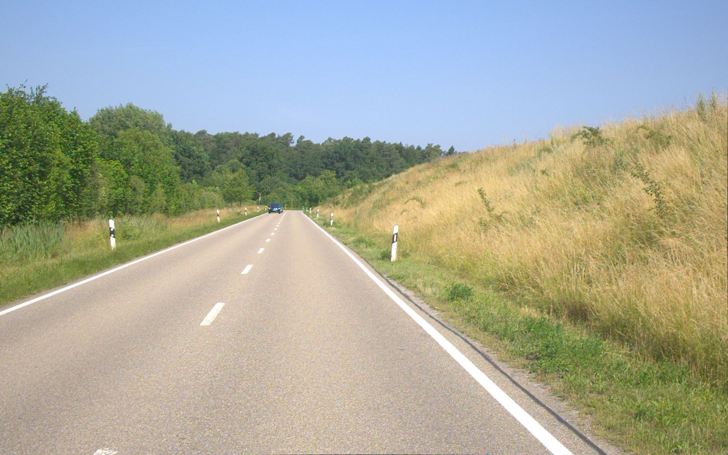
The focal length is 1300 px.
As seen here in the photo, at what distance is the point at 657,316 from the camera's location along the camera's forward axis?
47.9ft

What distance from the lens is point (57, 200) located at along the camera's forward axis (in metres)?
62.9

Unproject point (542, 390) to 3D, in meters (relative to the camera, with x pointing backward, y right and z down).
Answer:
(-11.21, 1.56, 1.44)

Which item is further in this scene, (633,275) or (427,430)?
(633,275)

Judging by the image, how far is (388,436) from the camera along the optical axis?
862 cm

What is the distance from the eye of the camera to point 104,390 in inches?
412

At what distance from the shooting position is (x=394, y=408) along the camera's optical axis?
391 inches

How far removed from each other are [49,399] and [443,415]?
9.92ft

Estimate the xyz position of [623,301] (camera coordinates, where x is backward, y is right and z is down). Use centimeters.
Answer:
(-1627, 328, 98)

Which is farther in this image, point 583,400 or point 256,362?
point 256,362

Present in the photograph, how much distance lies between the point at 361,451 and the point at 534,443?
1.21 meters

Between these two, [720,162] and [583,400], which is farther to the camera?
[720,162]

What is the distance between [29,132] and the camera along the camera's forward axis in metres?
55.2

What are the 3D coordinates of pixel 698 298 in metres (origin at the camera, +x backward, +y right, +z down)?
(-13.03, 3.38, 0.76)

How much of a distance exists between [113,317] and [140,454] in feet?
30.6

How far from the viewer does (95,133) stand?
70.1 meters

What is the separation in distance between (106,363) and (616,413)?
505cm

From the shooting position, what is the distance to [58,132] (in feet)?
199

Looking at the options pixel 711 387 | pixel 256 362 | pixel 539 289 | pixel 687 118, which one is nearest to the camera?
pixel 711 387

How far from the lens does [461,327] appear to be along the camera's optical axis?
55.7 feet

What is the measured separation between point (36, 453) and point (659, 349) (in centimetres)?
838

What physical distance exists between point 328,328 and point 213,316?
2.10m

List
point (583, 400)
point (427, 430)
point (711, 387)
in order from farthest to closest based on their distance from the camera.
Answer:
point (711, 387)
point (583, 400)
point (427, 430)
